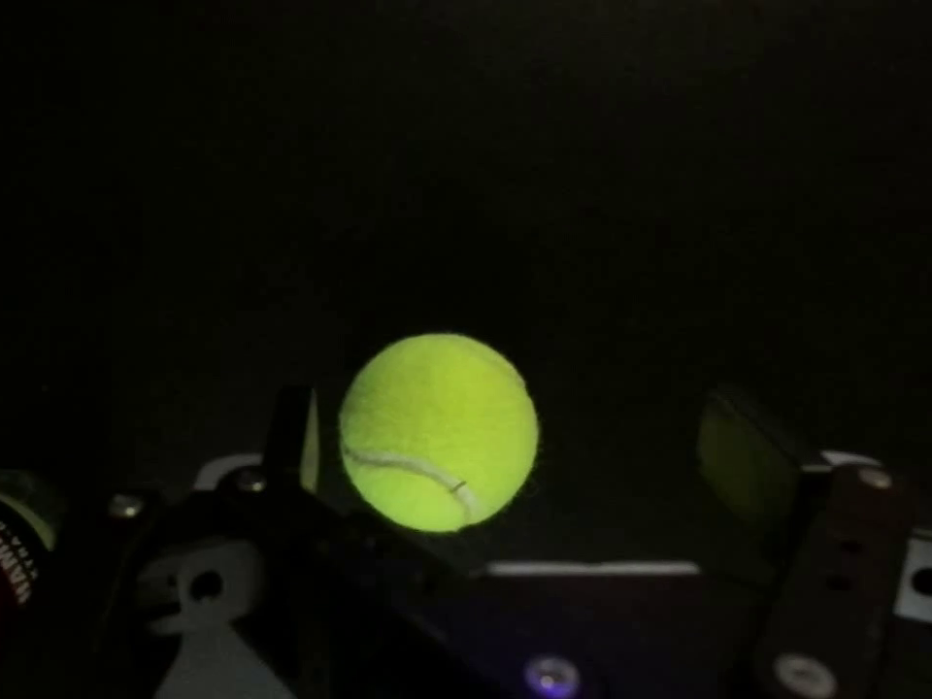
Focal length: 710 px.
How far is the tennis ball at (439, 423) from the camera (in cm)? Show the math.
True size ≈ 6.5 cm
Edge pixels: (439, 334), (439, 531)
Apparent size = 531 - 334 = 197 px
Depth = focal length × true size / apparent size = 710 × 6.5 / 197 = 23.4 cm
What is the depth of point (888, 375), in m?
0.294
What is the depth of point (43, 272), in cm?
27.5
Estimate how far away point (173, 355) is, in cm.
28.0
